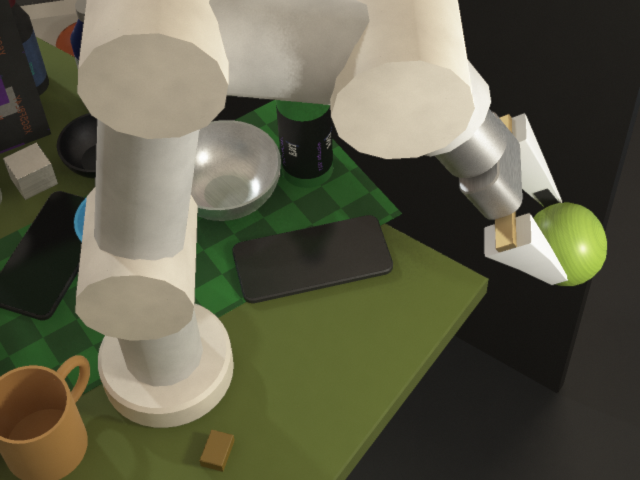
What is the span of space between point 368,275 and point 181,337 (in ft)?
0.772

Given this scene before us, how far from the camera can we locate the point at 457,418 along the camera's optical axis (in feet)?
6.158

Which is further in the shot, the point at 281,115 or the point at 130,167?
the point at 281,115

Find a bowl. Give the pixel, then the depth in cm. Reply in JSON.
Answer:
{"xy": [233, 170], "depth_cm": 128.4}

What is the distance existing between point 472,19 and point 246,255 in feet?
1.446

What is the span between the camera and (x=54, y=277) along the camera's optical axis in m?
1.200

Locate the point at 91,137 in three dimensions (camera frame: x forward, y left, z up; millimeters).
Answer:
(1314, 259, 116)

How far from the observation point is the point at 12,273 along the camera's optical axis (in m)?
1.205

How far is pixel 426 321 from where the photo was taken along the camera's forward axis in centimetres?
116.4

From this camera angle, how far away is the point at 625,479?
1804 mm

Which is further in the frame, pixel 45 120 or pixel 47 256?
pixel 45 120

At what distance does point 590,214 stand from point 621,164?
0.502 metres

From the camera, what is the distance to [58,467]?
3.468ft

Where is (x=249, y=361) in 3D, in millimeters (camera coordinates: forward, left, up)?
(1143, 69, -120)

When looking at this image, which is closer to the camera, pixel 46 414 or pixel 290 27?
pixel 290 27

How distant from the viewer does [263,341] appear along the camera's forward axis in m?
1.156

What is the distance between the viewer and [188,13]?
734mm

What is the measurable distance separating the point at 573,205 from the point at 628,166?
1.262 meters
